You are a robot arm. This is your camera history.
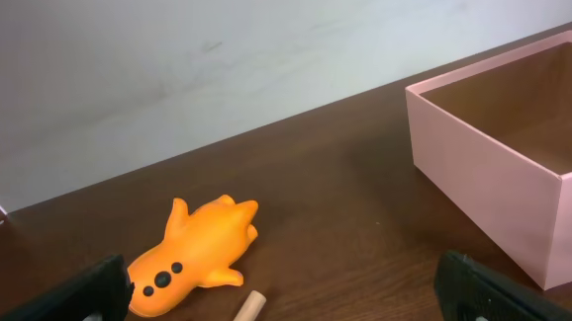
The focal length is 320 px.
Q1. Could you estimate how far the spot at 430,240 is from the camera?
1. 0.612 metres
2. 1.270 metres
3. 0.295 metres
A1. 3.

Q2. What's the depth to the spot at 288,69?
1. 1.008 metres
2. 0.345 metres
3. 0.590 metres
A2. 3.

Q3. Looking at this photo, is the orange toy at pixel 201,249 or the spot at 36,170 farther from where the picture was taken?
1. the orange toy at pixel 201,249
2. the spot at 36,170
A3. 2.

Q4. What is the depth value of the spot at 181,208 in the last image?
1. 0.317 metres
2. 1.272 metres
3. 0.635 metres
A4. 1.

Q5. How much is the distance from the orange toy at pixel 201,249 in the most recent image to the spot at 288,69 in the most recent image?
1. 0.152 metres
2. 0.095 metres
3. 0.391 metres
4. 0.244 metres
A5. 3.

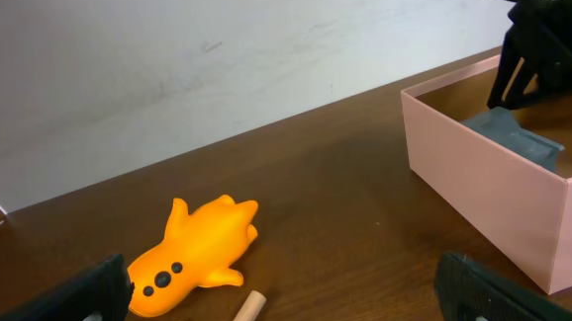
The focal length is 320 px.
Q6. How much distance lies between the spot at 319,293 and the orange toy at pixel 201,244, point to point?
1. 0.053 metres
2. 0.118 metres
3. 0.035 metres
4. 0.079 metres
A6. 2.

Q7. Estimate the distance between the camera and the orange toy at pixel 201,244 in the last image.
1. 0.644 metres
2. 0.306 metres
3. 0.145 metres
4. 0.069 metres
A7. 2.

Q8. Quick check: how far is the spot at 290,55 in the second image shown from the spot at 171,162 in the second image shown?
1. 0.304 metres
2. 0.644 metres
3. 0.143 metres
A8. 1.

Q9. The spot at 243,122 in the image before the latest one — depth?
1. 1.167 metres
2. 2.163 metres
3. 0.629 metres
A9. 3.

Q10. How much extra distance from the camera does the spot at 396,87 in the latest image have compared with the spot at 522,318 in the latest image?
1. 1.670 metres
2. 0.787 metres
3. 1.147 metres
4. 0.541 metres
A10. 4.

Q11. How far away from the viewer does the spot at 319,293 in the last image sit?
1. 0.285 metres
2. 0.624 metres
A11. 1.

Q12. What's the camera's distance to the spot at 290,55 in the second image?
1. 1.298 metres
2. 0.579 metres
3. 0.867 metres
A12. 2.

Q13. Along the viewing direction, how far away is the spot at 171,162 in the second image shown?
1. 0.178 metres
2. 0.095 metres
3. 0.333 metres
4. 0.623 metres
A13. 4.

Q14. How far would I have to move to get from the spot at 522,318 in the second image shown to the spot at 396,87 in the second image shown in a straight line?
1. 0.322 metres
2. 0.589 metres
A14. 2.

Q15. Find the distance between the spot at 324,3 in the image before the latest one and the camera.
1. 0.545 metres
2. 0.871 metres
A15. 1.

